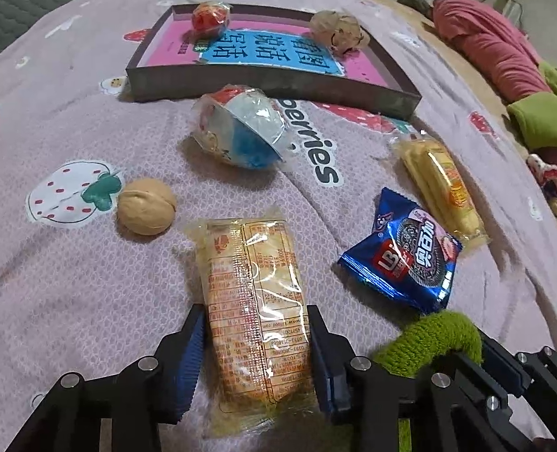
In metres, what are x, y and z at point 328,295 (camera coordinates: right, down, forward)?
(0.027, 0.036, 0.138)

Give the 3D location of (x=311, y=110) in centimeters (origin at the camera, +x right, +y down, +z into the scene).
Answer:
(3.2, -10.8, 23.8)

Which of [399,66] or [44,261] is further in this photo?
[399,66]

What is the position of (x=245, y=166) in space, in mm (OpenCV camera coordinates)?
(-20, -36, 162)

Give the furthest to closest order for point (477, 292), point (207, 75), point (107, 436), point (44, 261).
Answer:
1. point (207, 75)
2. point (477, 292)
3. point (44, 261)
4. point (107, 436)

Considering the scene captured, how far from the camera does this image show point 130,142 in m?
0.177

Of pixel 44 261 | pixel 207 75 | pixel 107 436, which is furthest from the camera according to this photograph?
pixel 207 75

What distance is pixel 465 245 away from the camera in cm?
17.3

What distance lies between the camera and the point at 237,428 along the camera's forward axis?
93mm

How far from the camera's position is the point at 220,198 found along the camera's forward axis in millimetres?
162

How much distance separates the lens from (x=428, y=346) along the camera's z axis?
0.096 m

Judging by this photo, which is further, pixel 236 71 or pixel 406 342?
pixel 236 71

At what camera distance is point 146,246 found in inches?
5.46

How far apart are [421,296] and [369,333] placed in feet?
0.111

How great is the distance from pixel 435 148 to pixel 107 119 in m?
0.270

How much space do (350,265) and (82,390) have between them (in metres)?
0.131

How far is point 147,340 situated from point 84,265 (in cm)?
5.9

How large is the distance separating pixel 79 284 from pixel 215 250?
8.5 centimetres

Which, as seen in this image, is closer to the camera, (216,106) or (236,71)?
(216,106)

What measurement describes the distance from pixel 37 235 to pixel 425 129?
1.182ft

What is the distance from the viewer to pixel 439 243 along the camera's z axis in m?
0.143

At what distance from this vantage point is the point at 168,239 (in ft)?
0.470

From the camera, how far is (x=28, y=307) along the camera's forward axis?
0.100m
